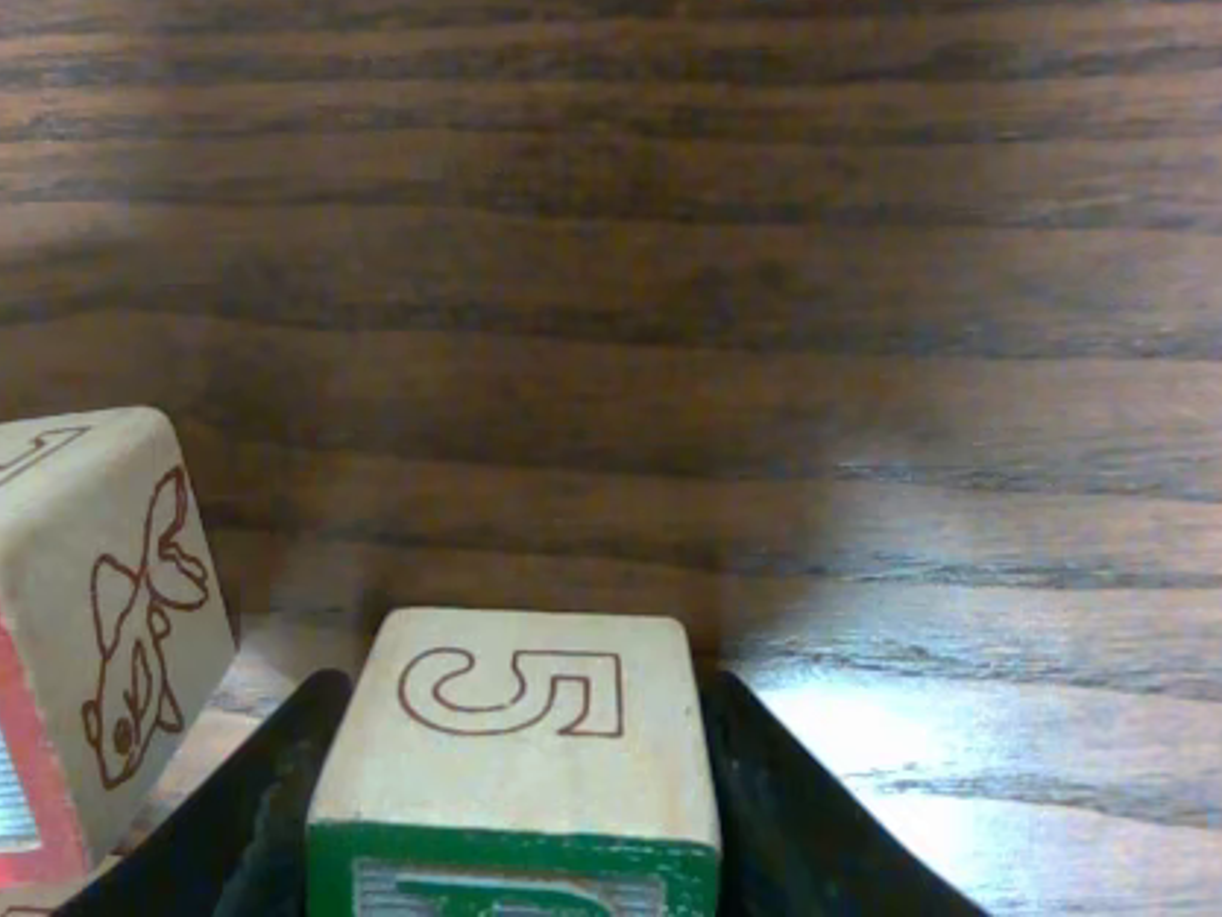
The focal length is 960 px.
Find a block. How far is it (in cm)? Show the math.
Position in the image: (514, 795)
Edge pixels: (326, 763), (707, 763)
Size in the image = 707 - 326 = 381 px
Physical size ~ 3.0 cm
Distance = focal length * physical size / size in the image = 960 * 3.0 / 381 = 7.6 cm
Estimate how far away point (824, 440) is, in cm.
8.8
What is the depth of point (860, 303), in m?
0.084
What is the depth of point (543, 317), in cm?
8.7
